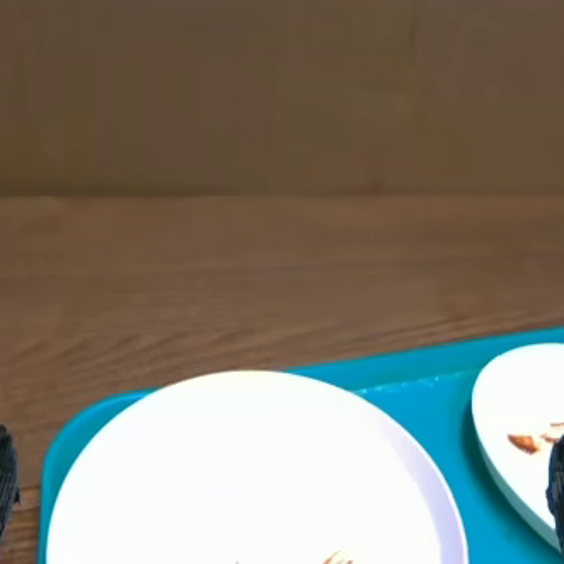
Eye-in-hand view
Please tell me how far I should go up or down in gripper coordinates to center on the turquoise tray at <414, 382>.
Down 16.5 cm.
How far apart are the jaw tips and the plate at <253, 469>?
21.4 cm.
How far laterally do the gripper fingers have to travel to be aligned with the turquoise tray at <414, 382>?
Right 8.8 cm.
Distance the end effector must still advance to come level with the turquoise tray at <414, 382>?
22.6 cm.
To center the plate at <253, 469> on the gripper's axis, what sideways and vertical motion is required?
Left 1.5 cm; down 15.8 cm.
